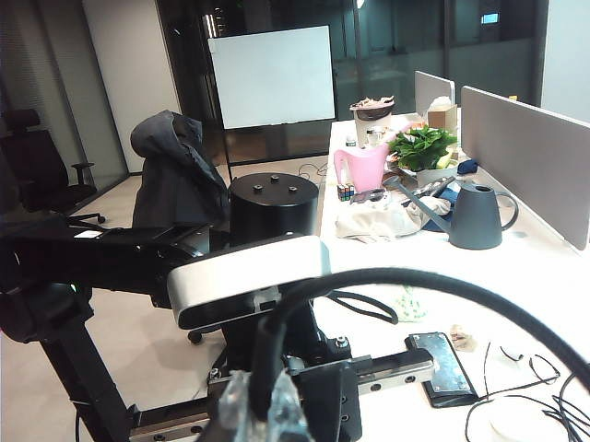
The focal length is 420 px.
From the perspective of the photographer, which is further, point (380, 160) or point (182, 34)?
point (182, 34)

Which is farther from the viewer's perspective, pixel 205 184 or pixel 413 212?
pixel 205 184

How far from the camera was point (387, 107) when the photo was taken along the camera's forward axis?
7.892 ft

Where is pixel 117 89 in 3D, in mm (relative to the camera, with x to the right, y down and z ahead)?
(-2290, -1629, 5279)

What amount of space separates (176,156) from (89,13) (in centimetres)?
455.4

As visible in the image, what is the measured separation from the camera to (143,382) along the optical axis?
2028 mm

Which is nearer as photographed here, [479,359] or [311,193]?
[311,193]

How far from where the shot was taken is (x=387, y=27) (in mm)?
4398

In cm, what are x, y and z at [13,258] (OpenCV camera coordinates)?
(-29.5, 4.0, 43.3)

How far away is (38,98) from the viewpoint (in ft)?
13.743

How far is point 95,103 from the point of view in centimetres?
513.2

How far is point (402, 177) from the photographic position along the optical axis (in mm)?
1757

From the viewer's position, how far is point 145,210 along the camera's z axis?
5.677 feet

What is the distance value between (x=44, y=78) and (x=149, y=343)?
135.21 inches

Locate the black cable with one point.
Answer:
(406, 281)

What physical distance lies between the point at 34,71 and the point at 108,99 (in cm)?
122.3

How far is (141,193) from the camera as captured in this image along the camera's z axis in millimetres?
1763

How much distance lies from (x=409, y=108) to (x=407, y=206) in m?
3.531
